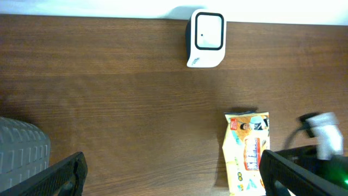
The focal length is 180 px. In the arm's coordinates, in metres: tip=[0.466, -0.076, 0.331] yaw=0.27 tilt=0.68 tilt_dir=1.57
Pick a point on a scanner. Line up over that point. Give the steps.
Scanner: pixel (206, 37)
Going straight down, the gripper lands at: (144, 139)
Offset right in the image ≈ 0.132 m
Offset up in the image ≈ 0.241 m
Image right, in the arm's axes = (cos(yaw), sin(yaw)) = (cos(0.27), sin(0.27)) = (0.964, 0.267)
Image up, in the arm's axes = (-sin(yaw), cos(yaw)) = (-0.267, 0.964)
Move = offset right × image right + offset up × image up = 0.132 × (0.964, 0.267) + 0.241 × (-0.267, 0.964) = (0.063, 0.268) m
Goal = tip + move = (0.466, -0.076) + (0.063, 0.268) = (0.529, 0.192) m
Length of the move = √(0.063² + 0.268²) = 0.275 m
Lined up before the move (within 0.02 m)? 0.275 ≥ 0.02, so no
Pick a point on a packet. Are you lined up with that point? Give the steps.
Packet: pixel (246, 158)
Going straight down, the gripper lands at: (144, 139)
Offset right in the image ≈ 0.256 m
Offset up in the image ≈ -0.045 m
Image right, in the arm's axes = (cos(yaw), sin(yaw)) = (cos(0.27), sin(0.27)) = (0.964, 0.267)
Image up, in the arm's axes = (-sin(yaw), cos(yaw)) = (-0.267, 0.964)
Move = offset right × image right + offset up × image up = 0.256 × (0.964, 0.267) + (-0.045) × (-0.267, 0.964) = (0.259, 0.025) m
Goal = tip + move = (0.466, -0.076) + (0.259, 0.025) = (0.725, -0.051) m
Length of the move = √(0.259² + 0.025²) = 0.260 m
Lined up (within 0.02 m)? 0.260 ≥ 0.02, so no
